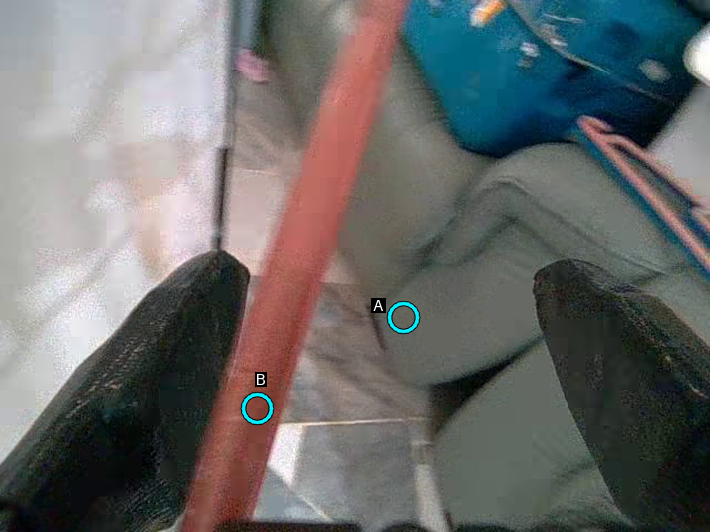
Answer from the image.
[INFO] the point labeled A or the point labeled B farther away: point labeled A
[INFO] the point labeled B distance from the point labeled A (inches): 29.0
